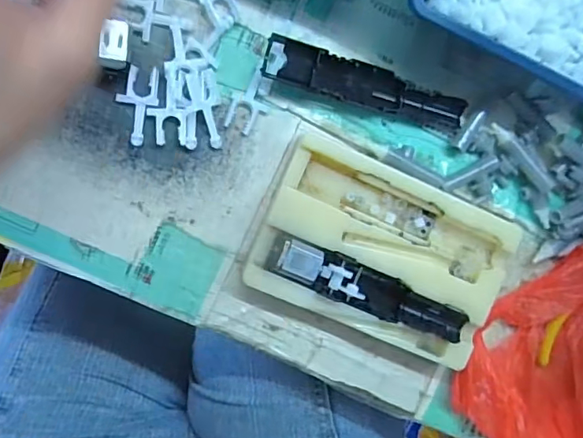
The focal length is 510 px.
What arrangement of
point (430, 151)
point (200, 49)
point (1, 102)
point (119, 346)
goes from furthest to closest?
point (119, 346), point (430, 151), point (200, 49), point (1, 102)

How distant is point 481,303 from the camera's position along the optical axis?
0.963ft

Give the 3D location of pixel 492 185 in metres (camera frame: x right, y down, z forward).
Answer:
(0.121, -0.021, 0.309)

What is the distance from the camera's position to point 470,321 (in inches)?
11.53

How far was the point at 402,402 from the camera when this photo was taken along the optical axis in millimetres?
314

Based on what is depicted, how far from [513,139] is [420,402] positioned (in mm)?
167

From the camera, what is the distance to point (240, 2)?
10.94 inches

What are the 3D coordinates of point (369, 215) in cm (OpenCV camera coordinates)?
(4.4, -0.2, 28.5)

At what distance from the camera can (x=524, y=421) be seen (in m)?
0.310

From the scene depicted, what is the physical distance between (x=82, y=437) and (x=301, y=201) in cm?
24.9

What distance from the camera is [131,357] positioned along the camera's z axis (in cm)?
40.2

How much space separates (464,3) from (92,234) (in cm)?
23.1

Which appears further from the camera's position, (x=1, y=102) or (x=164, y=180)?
(x=164, y=180)

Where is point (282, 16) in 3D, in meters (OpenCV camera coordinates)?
(-0.005, -0.112, 0.281)

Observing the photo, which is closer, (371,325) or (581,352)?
(371,325)

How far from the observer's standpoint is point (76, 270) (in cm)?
27.7

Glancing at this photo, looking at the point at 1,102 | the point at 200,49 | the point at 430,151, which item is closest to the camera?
the point at 1,102

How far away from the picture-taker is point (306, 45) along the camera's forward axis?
0.911ft

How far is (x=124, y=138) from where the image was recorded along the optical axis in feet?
0.901

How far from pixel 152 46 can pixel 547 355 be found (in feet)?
0.971

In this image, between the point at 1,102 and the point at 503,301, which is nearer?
the point at 1,102

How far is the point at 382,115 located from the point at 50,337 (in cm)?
29.9

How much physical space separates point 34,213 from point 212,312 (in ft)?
0.360
